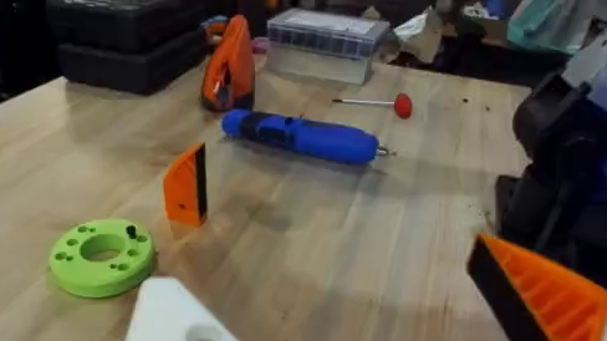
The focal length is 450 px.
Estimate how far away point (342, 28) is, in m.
0.783
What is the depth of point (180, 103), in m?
0.708
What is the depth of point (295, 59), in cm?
82.6
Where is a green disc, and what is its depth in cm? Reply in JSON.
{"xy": [103, 253], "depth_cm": 42.1}
